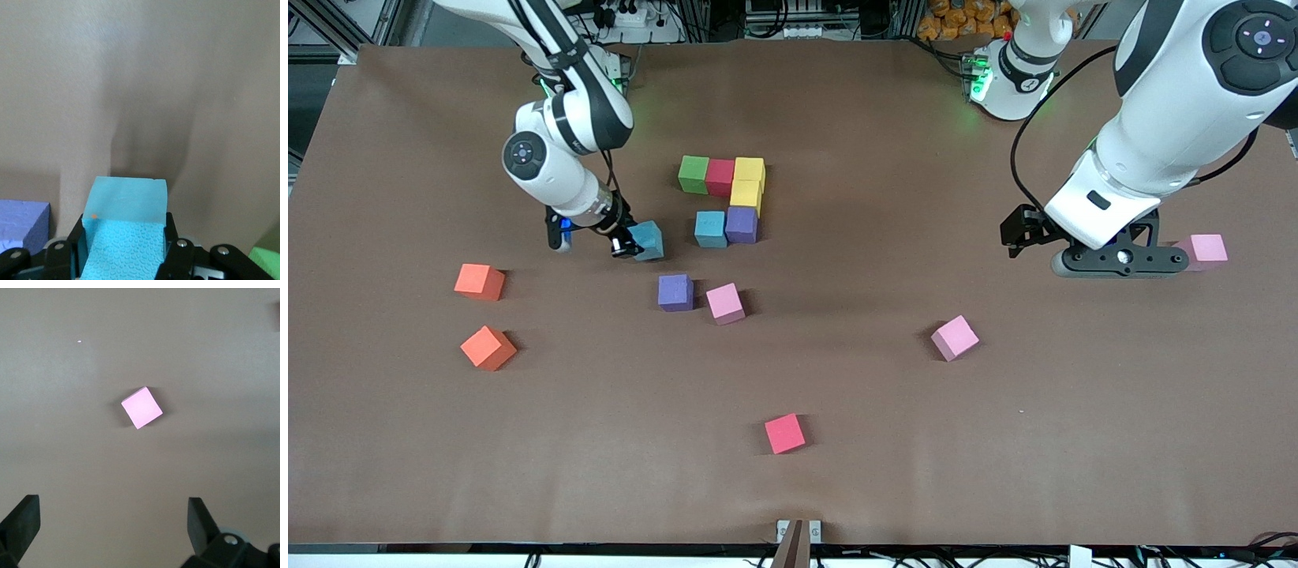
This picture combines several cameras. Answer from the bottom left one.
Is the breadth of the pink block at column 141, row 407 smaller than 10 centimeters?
yes
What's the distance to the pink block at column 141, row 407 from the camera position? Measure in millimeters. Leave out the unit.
496
